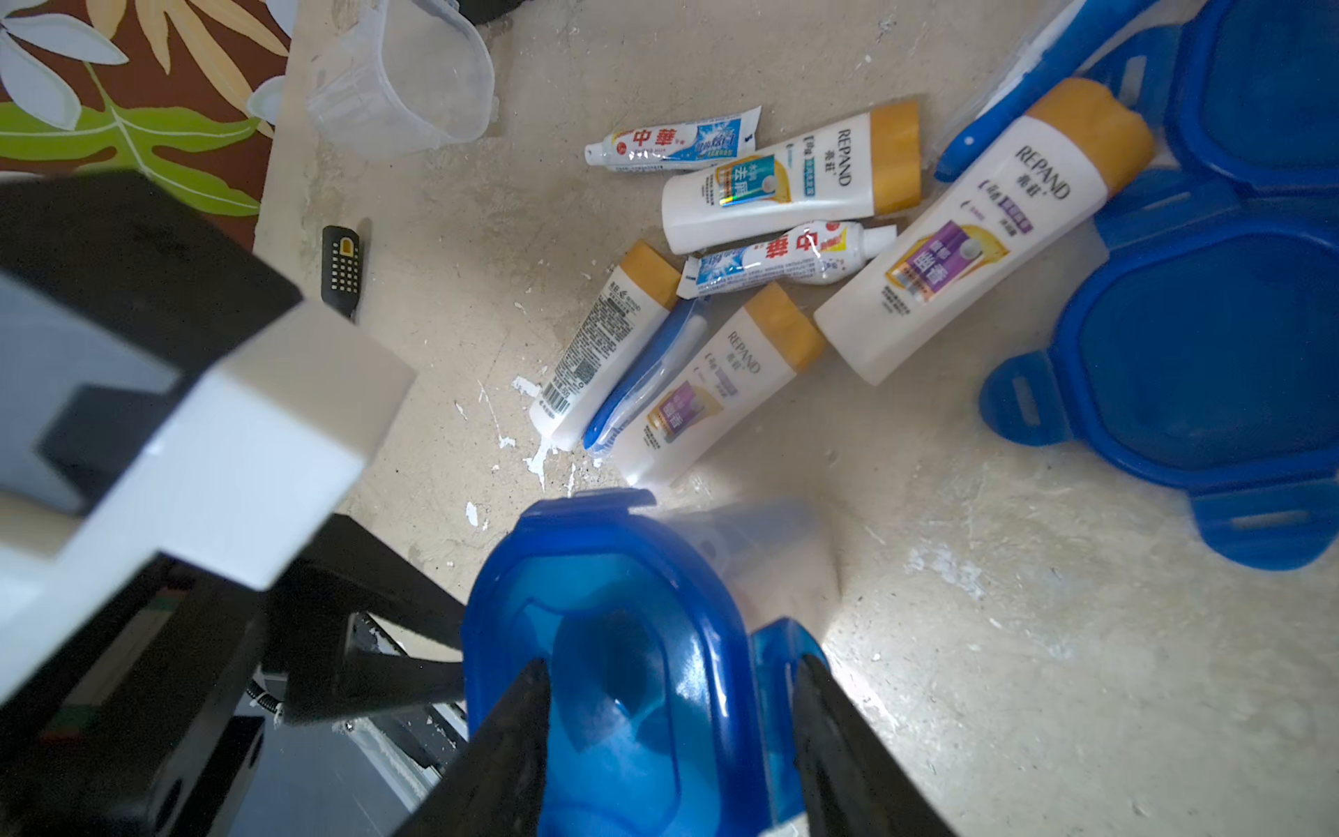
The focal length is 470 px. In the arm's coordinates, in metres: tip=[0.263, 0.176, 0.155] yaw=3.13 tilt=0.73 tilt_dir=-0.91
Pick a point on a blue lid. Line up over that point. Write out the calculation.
Blue lid: pixel (597, 594)
Where the gripper would land: (668, 685)
Gap right in the image ~ -0.017 m
Gap up in the image ~ 0.015 m
Image right, in the arm's axes = (cos(yaw), sin(yaw)) = (cos(3.13), sin(3.13)) = (-1.000, 0.012)
Image up, in the arm's axes = (-sin(yaw), cos(yaw)) = (-0.012, -1.000)
Move = gap right * image right + gap up * image up = -0.017 * (-1.000, 0.012) + 0.015 * (-0.012, -1.000) = (0.017, -0.015) m
New position = tip + move = (0.263, 0.176) + (0.017, -0.015) = (0.280, 0.161) m
Length of the move = sqrt(0.017**2 + (-0.015)**2) = 0.023 m
Already lined up (within 0.02 m)? 0.023 >= 0.02, so no
